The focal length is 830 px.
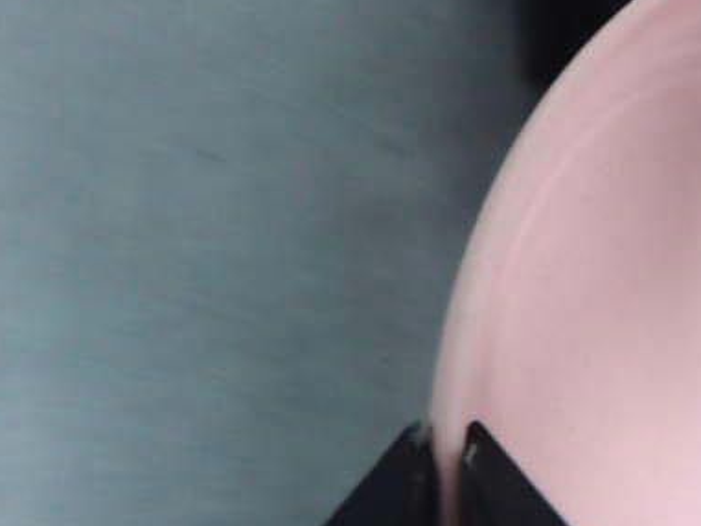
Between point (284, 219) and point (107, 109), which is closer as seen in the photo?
point (284, 219)

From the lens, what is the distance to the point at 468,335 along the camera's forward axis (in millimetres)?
145

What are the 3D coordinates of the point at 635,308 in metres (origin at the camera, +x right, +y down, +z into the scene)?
(0.060, 0.010, 0.170)

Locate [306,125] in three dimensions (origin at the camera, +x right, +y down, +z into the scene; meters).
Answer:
(-0.018, -0.055, 0.339)

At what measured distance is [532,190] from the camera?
0.506 feet

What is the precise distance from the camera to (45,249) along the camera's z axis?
359 mm

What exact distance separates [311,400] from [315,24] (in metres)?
0.151

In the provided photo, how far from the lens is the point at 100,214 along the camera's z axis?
0.355 meters

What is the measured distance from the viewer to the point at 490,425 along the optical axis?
14.7 centimetres

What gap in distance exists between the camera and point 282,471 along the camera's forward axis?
0.327 meters

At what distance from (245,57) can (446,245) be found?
0.114 meters

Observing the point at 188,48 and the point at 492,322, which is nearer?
the point at 492,322

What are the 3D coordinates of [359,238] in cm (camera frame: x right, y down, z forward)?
(0.4, -1.0, 32.9)

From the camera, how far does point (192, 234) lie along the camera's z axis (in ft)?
1.133

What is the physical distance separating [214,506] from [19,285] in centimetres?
12.1

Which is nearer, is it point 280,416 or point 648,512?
point 648,512

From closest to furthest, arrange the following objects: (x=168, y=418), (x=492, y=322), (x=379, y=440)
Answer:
(x=492, y=322), (x=379, y=440), (x=168, y=418)

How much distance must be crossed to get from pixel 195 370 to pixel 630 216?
21.4cm

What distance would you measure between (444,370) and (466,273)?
18 mm

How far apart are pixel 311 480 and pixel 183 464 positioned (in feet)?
0.170

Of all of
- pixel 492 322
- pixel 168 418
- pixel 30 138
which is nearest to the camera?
pixel 492 322

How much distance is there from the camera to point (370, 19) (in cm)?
33.7

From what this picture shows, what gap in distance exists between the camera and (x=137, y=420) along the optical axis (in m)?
0.343
